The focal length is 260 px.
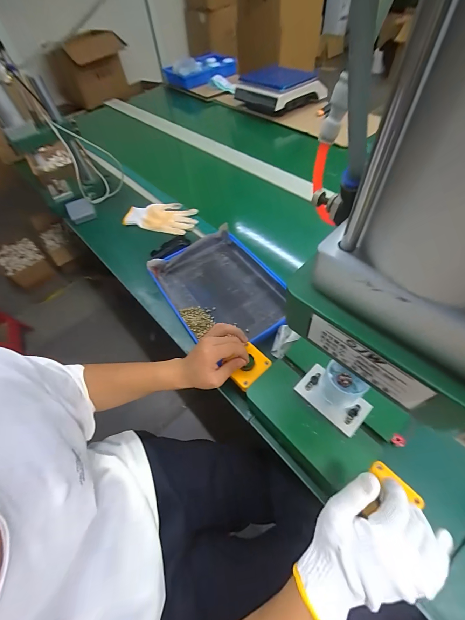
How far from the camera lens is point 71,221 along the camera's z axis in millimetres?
867

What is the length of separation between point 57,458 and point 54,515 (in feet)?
0.168

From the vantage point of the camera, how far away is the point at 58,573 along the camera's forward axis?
0.798ft

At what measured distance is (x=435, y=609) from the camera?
1.070 feet

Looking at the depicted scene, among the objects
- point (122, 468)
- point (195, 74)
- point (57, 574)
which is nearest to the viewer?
point (57, 574)

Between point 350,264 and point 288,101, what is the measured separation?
129.4 cm

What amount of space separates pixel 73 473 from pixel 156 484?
0.225 metres

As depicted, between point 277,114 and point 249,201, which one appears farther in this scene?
point 249,201

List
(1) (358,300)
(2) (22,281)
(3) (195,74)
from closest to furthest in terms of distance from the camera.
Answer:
(1) (358,300) < (3) (195,74) < (2) (22,281)

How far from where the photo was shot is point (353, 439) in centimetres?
37.2

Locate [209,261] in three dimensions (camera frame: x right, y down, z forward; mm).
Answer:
(-60, -126, 688)

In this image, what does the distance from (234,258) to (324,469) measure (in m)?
0.492

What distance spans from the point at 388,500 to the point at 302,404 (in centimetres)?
14.9

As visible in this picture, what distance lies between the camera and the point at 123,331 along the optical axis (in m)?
1.516

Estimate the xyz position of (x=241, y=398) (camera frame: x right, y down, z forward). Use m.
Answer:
(0.016, 0.164, 0.488)

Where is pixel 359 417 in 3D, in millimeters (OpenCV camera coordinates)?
(183, 156, 382)

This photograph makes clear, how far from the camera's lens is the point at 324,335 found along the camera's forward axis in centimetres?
18.1

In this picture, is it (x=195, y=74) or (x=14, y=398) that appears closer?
(x=14, y=398)

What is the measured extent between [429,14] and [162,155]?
5.400 ft

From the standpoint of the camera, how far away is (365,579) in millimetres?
280

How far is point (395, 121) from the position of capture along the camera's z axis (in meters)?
0.101

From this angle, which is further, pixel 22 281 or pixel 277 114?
pixel 22 281

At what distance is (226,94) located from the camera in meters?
1.303
